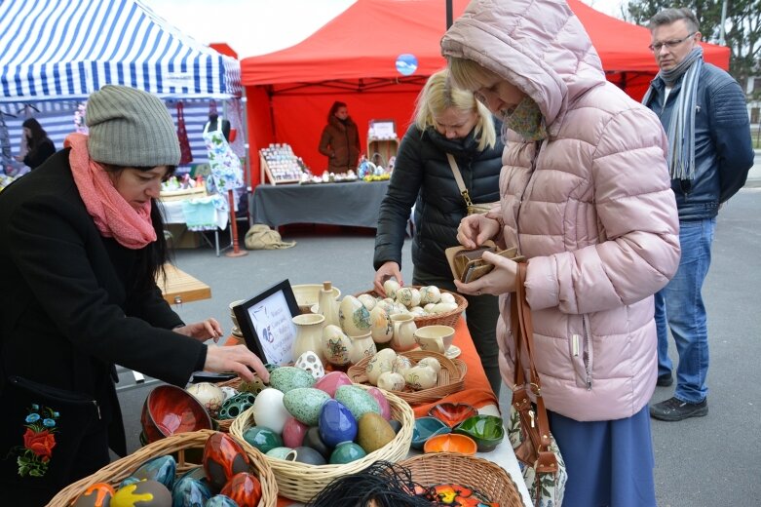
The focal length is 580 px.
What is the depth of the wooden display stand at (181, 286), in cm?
318.9
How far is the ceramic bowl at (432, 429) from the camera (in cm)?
133.5
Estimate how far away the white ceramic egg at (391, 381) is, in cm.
153.4
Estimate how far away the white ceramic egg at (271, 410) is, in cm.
124.2
